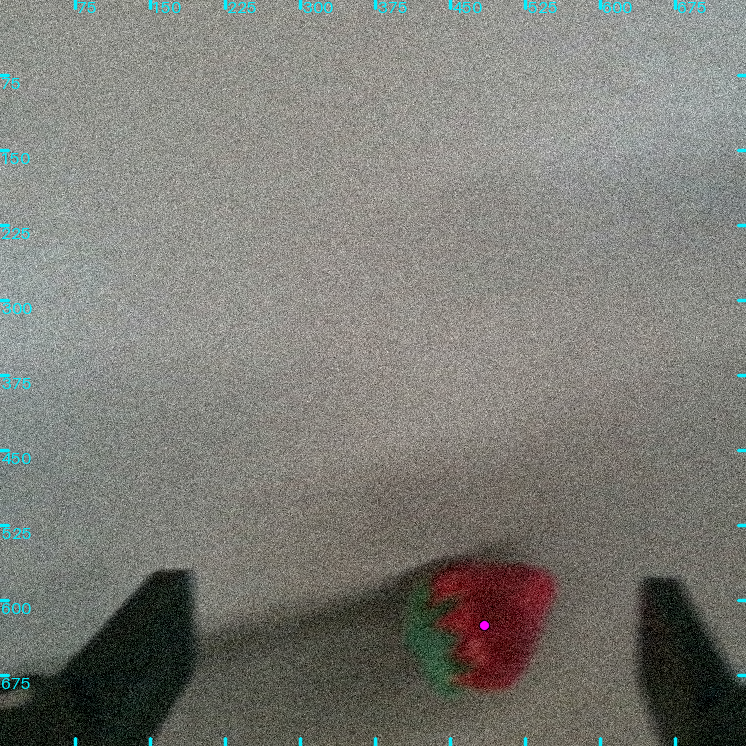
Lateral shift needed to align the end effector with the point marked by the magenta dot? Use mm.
right: 15 mm
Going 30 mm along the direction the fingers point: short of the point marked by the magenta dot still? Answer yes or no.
no
